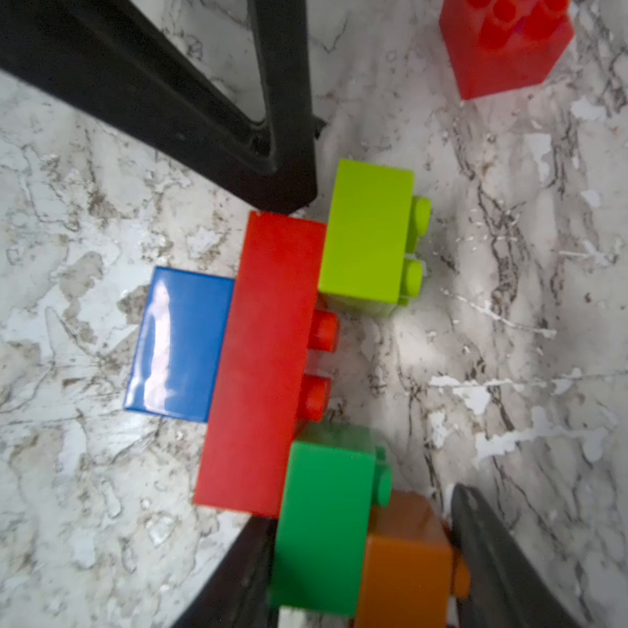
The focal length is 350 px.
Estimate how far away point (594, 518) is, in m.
0.109
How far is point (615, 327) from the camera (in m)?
0.117
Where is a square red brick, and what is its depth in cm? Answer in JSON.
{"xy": [505, 43], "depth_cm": 10.7}
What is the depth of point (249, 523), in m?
0.078
